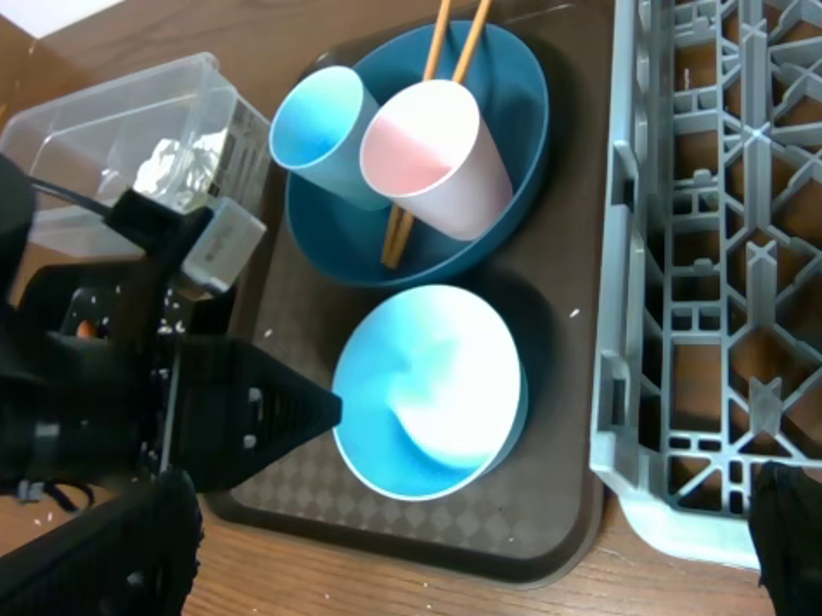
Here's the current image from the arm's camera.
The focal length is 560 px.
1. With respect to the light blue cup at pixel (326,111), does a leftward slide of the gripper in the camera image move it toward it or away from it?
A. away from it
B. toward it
B.
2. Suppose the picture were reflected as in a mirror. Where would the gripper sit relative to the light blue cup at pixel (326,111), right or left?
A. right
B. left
B.
